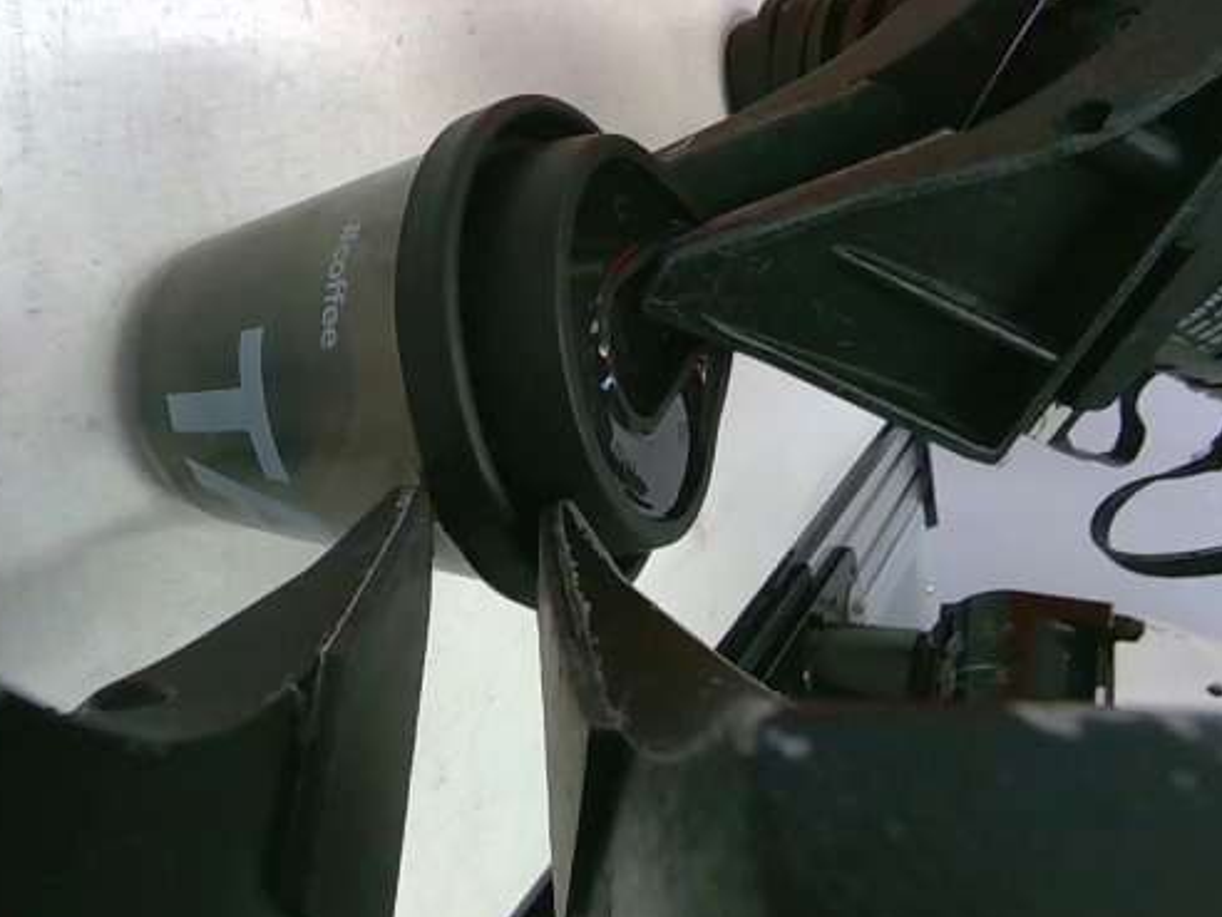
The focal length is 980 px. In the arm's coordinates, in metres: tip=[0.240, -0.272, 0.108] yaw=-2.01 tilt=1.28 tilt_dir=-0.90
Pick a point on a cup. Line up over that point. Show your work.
Cup: pixel (271, 369)
Going straight down, the gripper lands at: (481, 516)
Error right in the picture: about -0.011 m
Error up in the picture: about 0.025 m
Picture right, in the arm's axes = (cos(yaw), sin(yaw)) = (cos(-2.01), sin(-2.01)) = (-0.425, -0.905)
Picture up, in the arm's axes = (-sin(yaw), cos(yaw)) = (0.905, -0.425)
Move = error right * picture right + error up * picture up = -0.011 * (-0.425, -0.905) + 0.025 * (0.905, -0.425) = (0.027, -0.001) m
New position = tip + move = (0.240, -0.272) + (0.027, -0.001) = (0.267, -0.273) m
Length of the move = sqrt(0.027^2 + (-0.001)^2) = 0.027 m
Lined up before the move (within 0.02 m)? 0.027 >= 0.02, so no
